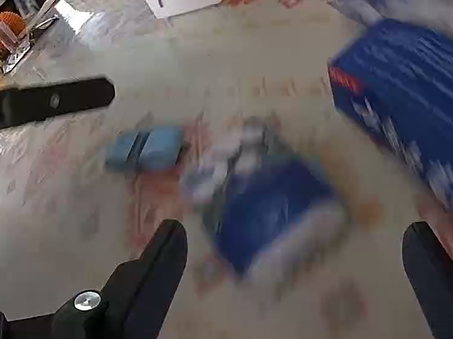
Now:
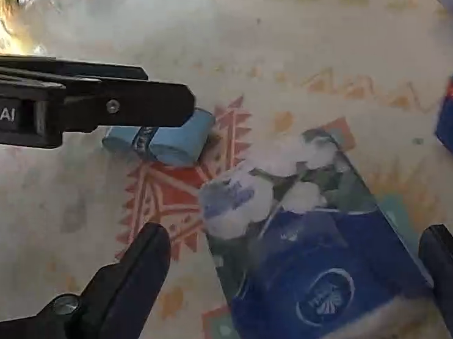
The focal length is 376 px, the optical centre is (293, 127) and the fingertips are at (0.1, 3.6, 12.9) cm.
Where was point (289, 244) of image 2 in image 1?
[240, 196]
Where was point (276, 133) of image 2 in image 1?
[228, 130]
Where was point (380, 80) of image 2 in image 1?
[299, 79]
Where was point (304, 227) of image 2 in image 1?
[248, 183]
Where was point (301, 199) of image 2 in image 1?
[244, 164]
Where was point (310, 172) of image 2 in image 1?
[247, 146]
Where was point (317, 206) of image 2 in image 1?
[255, 166]
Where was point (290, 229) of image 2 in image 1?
[240, 186]
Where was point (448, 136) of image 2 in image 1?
[342, 105]
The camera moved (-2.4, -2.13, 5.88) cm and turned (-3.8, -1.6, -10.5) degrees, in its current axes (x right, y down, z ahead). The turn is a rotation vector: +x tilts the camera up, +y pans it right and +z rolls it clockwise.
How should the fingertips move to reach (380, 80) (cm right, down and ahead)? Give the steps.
In image 1: (299, 79)
Lens distortion: small
With the camera's turn undone = (299, 79) rotated by (3.8, 1.6, 10.5) degrees = (321, 56)
Parallax in x = 321 - 380 = -59 px
Pixels from centre = 321 - 293 = 28 px
Depth = (focal length × move right - pixels from centre × move ahead) / parallax = (376 × (-2.4) - 28 × 5.88) / (-59) = (-902.4 - 164.64) / (-59) = -1067.04 / (-59) = 18.1 cm
Right of the camera = (x - centre x) × depth / focal length = (380 - 293) × 18.1 / 376 = 4.2 cm
Down from the camera = (y - centre y) × depth / focal length = (80 - 127) × 18.1 / 376 = -2.3 cm
From the fingertips = (right, down, depth) - fingertips = (4.2, -2.3, 18.1) - (0.1, 3.6, 12.9) = (4.1, -5.9, 5.2) cm
Is that point where the fingertips would close? no
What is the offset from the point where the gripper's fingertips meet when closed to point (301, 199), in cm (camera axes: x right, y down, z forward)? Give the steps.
In image 1: (244, 164)
Lens distortion: small
With the camera's turn undone = (244, 164) rotated by (3.8, 1.6, 10.5) degrees = (251, 130)
Parallax in y = 130 - 199 = -69 px
Pixels from centre = 130 - 127 = 3 px
Depth = (focal length × move down - pixels from centre × move ahead) / parallax = (376 × (-2.13) - 3 × 5.88) / (-69) = (-800.88 - 17.64) / (-69) = -818.52 / (-69) = 11.9 cm
Right of the camera = (x - centre x) × depth / focal length = (301 - 293) × 11.9 / 376 = 0.3 cm
Down from the camera = (y - centre y) × depth / focal length = (199 - 127) × 11.9 / 376 = 2.3 cm
From the fingertips = (right, down, depth) - fingertips = (0.3, 2.3, 11.9) - (0.1, 3.6, 12.9) = (0.2, -1.3, -1.0) cm
Is that point where the fingertips would close? maybe
